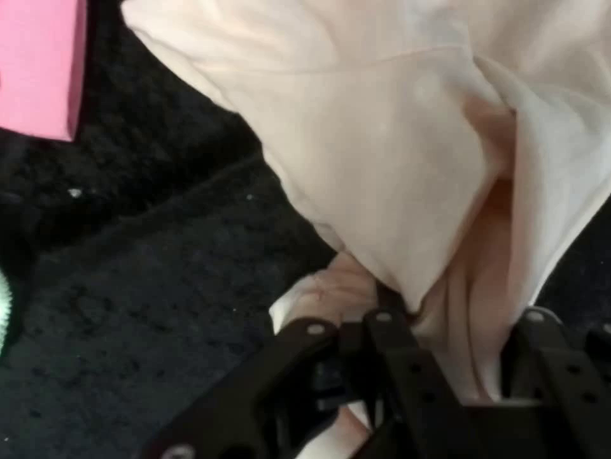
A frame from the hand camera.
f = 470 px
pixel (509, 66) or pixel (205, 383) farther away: pixel (205, 383)
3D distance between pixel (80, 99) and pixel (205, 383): 0.137 metres
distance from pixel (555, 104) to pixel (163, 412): 0.217 metres
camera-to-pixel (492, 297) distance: 0.135 metres
